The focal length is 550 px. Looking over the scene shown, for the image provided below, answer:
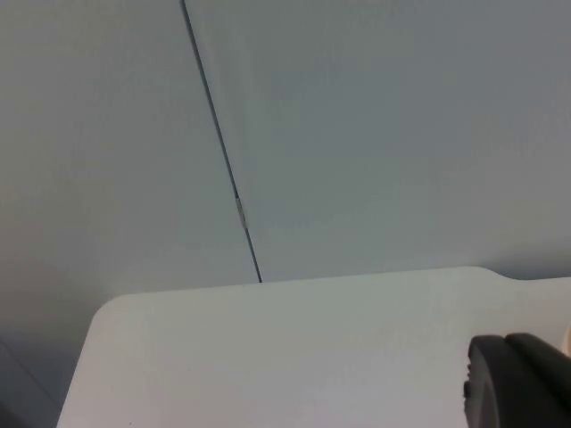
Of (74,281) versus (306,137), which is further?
(74,281)

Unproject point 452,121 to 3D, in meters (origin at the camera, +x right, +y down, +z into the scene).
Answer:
(0.155, -0.096, 0.519)

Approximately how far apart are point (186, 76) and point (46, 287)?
1.235 ft

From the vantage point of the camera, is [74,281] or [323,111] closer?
[323,111]

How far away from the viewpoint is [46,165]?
558 millimetres

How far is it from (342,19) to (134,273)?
1.334ft

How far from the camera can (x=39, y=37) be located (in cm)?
45.8

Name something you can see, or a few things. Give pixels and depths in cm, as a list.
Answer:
- grey partition wall (375, 134): 52.9 cm

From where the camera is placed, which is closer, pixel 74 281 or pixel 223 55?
pixel 223 55

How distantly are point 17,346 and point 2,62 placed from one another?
481 mm

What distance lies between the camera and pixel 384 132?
0.53 metres

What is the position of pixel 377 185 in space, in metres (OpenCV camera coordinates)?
(0.094, -0.041, 0.576)

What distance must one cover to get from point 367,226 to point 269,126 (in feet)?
0.58

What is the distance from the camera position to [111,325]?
0.69 m

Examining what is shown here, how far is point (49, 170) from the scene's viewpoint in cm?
56.3

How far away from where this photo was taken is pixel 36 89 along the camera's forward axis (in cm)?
49.4

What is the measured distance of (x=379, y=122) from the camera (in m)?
0.52

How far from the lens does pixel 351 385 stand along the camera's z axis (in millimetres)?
583
